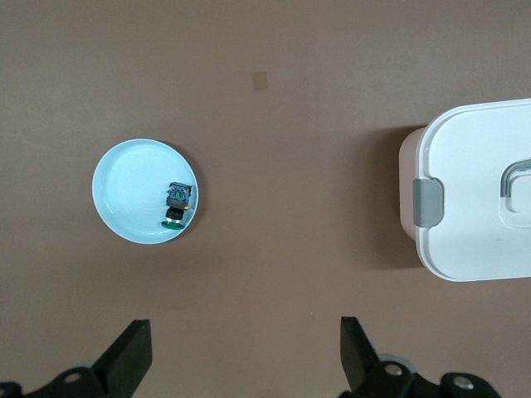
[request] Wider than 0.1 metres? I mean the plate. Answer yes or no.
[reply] Yes
